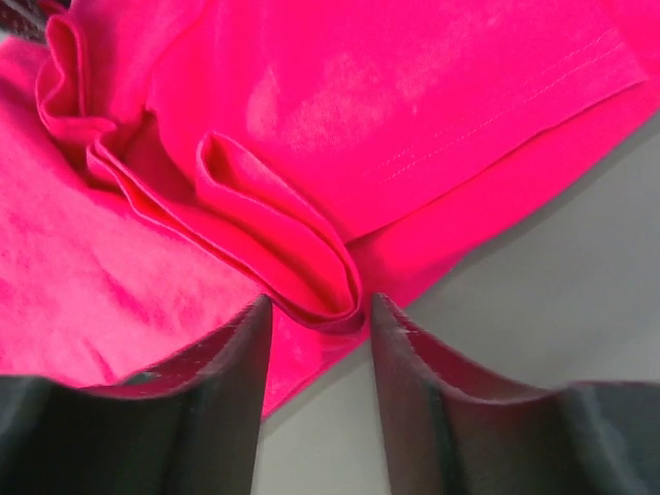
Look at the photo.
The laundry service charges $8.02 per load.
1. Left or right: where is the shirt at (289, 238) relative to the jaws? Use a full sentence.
With respect to the fingers, the shirt at (289, 238) is located on the left.
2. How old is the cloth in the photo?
I can't tell how old the cloth is from a photo.
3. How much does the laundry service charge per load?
The laundry service charges $8.02 per load.
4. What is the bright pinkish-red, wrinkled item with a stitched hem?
a piece of fabric, possibly a shirt
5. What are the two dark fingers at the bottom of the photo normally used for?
They are normally used for gripping and picking things up.
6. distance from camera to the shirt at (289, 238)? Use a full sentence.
Seen from the camera, the shirt at (289, 238) lies at a depth of 0.160 meters.
